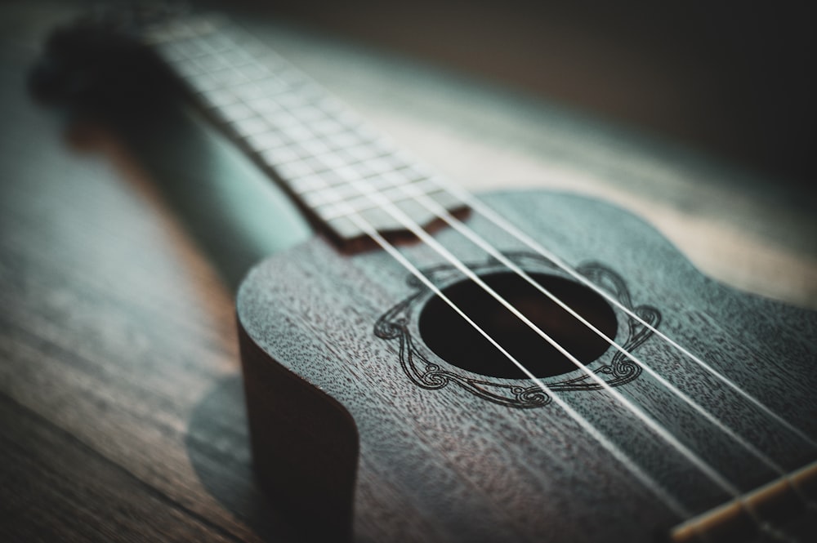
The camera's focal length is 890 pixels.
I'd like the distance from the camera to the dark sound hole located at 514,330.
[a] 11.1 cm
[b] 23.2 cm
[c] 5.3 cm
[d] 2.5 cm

b

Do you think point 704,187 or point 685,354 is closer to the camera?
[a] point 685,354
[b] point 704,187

a

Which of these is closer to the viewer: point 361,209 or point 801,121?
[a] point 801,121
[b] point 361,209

b

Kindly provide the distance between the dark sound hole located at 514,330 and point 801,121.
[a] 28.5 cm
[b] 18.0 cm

b

